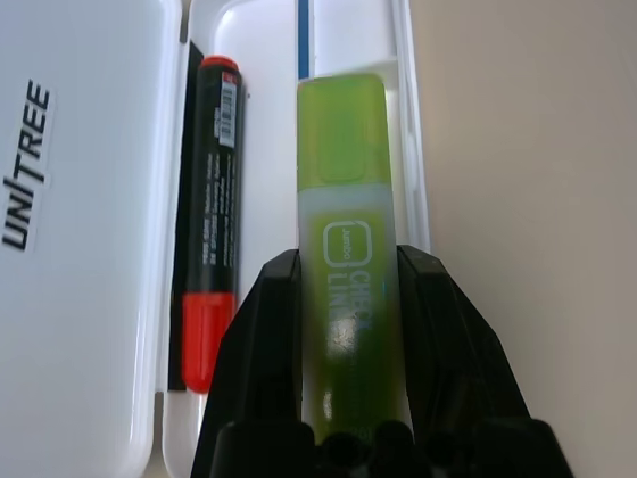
> Need depth of pixel (143, 336) from the camera.
A: 0.072 m
B: 0.151 m
B
> How far away from the viewer does pixel (43, 469) sit?
A: 0.425 m
B: 0.121 m
C: 0.184 m
D: 0.279 m
B
> What's the z-distance of pixel (126, 392) from the camera?
A: 0.066 m
B: 0.144 m
B
> How much farther away does pixel (536, 3) sit than pixel (564, 311)?
A: 0.032 m
B: 0.021 m
C: 0.049 m
D: 0.076 m
A
> How far are pixel (532, 139) and pixel (43, 469) from each other?
A: 0.123 m
B: 0.269 m
C: 0.182 m
C
> What's the distance to pixel (320, 420) from the camera position?
A: 0.427 m
B: 0.100 m
C: 0.207 m
D: 0.883 m
B
> Give me the direct distance from pixel (536, 3) to pixel (320, 420).
A: 0.167 m
B: 0.077 m
A
